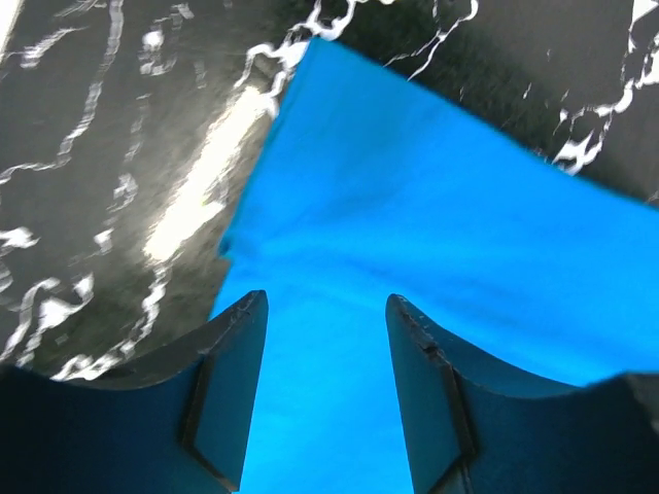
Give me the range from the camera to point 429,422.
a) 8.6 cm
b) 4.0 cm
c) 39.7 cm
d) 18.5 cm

a

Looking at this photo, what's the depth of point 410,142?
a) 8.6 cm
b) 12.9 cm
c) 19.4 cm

c

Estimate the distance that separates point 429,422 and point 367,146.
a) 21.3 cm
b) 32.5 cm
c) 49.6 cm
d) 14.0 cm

d

